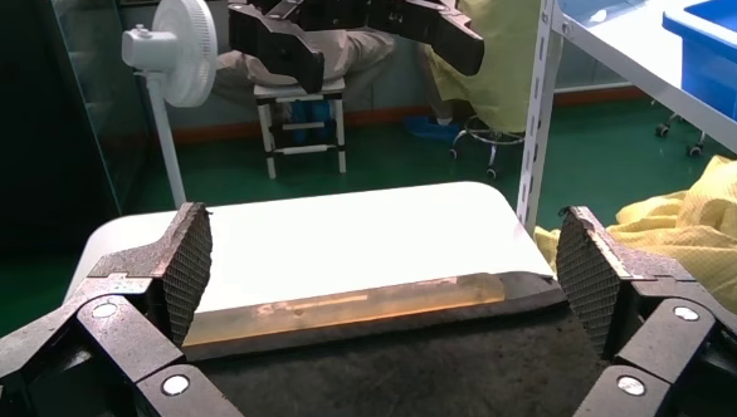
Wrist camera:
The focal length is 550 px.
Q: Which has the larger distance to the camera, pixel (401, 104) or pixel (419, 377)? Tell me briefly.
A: That's pixel (401, 104).
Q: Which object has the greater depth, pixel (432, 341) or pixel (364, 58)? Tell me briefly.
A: My answer is pixel (364, 58).
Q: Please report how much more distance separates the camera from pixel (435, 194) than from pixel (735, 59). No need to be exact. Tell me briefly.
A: 0.49 m farther.
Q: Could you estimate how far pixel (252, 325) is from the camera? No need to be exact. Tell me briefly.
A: About 0.58 m from the camera.
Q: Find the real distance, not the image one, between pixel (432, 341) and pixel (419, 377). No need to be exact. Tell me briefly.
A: I'd say 0.05 m.
